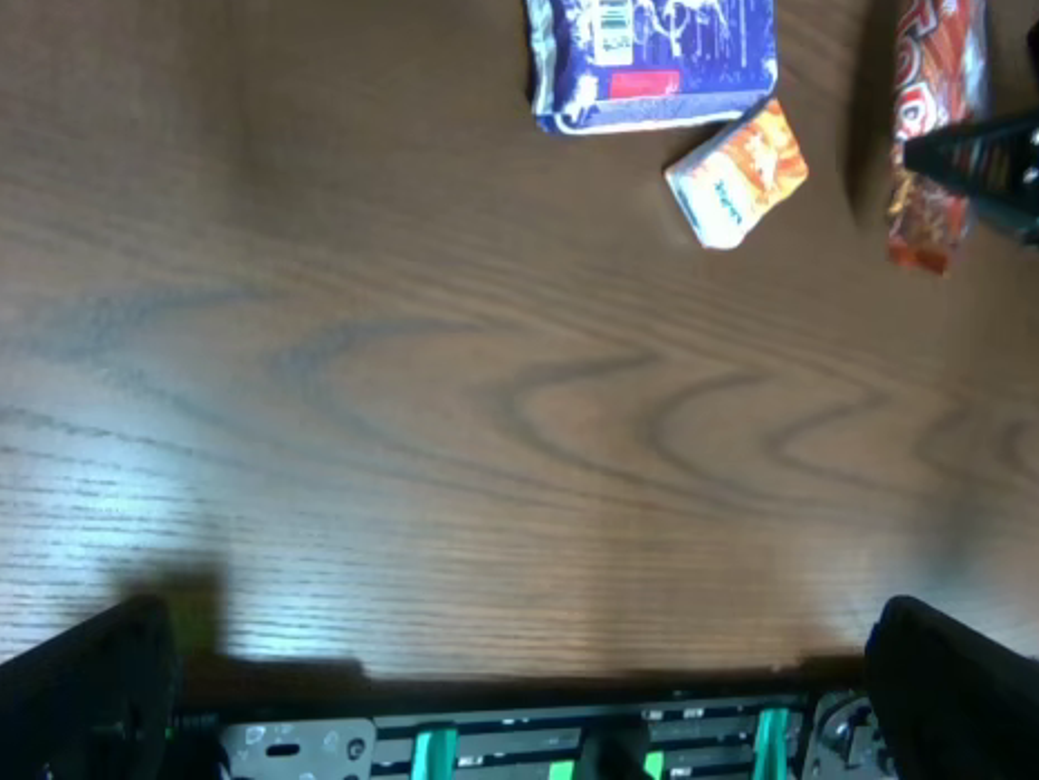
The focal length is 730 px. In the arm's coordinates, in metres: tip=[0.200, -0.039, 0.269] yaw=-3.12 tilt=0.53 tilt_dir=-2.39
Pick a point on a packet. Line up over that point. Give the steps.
Packet: at (655, 43)
Spot straight below the gripper: (283, 387)
Gap right in the picture: about 0.170 m
Gap up in the picture: about 0.167 m
Picture right, in the arm's axes = (cos(yaw), sin(yaw)) = (cos(-3.12), sin(-3.12)) = (-1.000, -0.022)
Picture up, in the arm's axes = (-sin(yaw), cos(yaw)) = (0.022, -1.000)
Move = gap right * picture right + gap up * picture up = 0.170 * (-1.000, -0.022) + 0.167 * (0.022, -1.000) = (-0.166, -0.171) m
New position = tip + move = (0.200, -0.039) + (-0.166, -0.171) = (0.034, -0.210) m
Length of the move = sqrt((-0.166)^2 + (-0.171)^2) = 0.238 m
Lined up before the move (within 0.02 m)? 0.238 >= 0.02, so no
